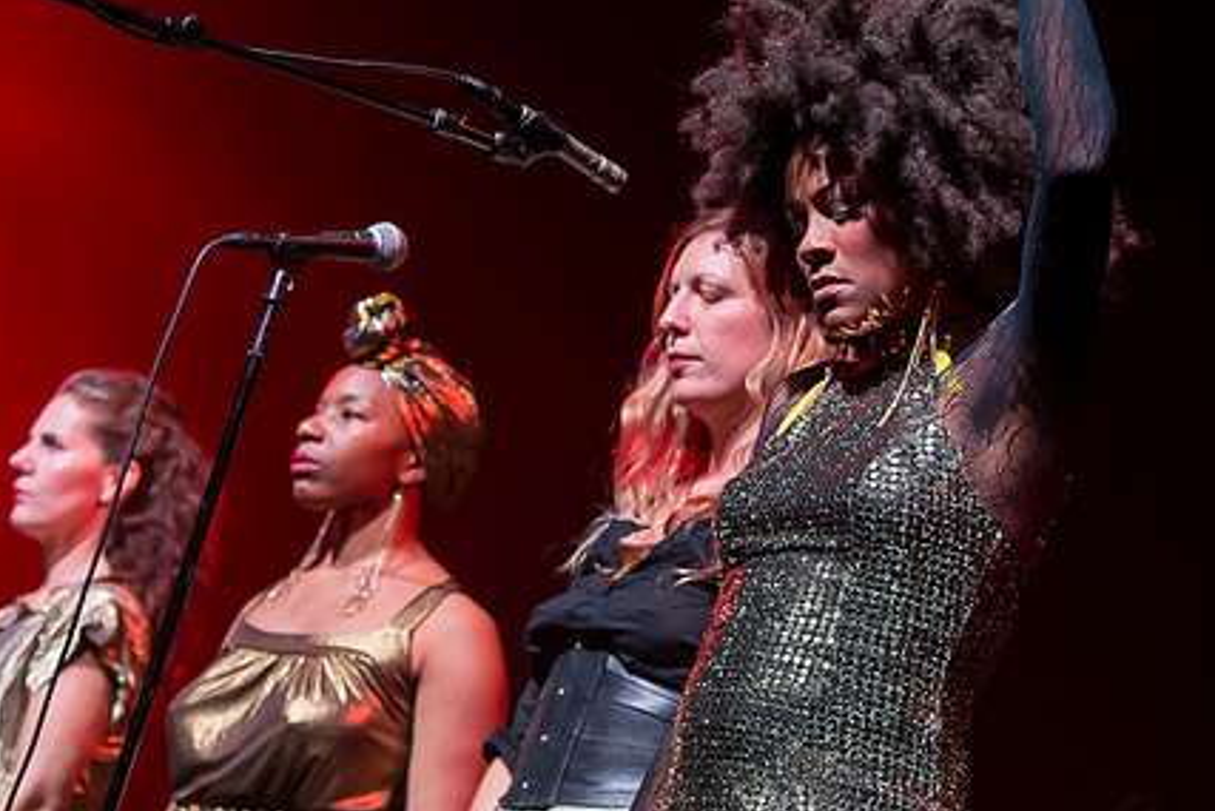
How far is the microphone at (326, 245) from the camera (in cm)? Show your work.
Edge pixels: (211, 246), (410, 247)
True span across the view ≈ 32.6 cm
Span in the image = √((410 - 211)² + (247 - 246)²) = 199 px
Focal length ≈ 1680 px
Distance from the camera = focal length × true span / span in the image = 1680 × 32.6 / 199 = 275.2 cm
